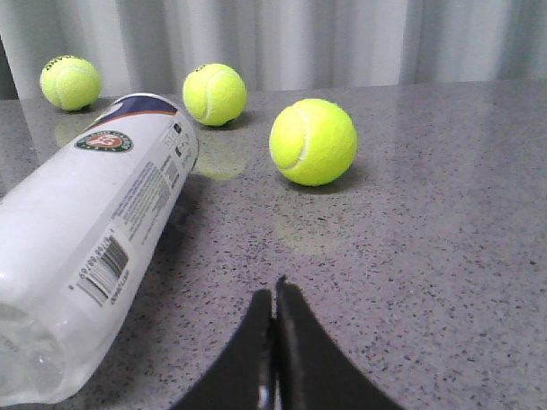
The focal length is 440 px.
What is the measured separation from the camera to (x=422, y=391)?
0.181 meters

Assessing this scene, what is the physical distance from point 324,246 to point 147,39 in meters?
0.478

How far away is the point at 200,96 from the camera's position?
0.454 meters

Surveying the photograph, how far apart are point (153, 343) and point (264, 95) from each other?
17.56 inches

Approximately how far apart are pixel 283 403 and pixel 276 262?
0.559 ft

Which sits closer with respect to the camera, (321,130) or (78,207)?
(78,207)

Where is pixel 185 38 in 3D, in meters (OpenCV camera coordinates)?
(-0.123, -0.233, 0.619)

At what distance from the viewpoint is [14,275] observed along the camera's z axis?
0.150 meters

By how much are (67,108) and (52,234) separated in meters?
0.431

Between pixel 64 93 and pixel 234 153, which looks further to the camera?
pixel 64 93

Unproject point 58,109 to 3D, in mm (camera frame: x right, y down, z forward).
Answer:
(-274, -123, 567)

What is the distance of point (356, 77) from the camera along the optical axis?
2.116 feet

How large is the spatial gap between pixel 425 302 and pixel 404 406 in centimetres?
6.5

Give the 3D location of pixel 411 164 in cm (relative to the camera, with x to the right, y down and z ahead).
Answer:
(11.8, -3.5, 38.1)

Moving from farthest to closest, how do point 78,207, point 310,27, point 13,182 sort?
point 310,27 > point 13,182 > point 78,207

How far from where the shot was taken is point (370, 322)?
0.708 ft

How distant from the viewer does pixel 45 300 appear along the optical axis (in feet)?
0.500

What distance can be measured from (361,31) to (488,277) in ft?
1.522

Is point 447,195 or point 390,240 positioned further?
point 447,195

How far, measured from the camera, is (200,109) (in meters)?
0.461

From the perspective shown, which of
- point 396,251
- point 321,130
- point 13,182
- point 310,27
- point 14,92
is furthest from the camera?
point 14,92

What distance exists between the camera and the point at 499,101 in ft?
1.765

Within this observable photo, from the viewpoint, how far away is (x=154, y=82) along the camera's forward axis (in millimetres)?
646
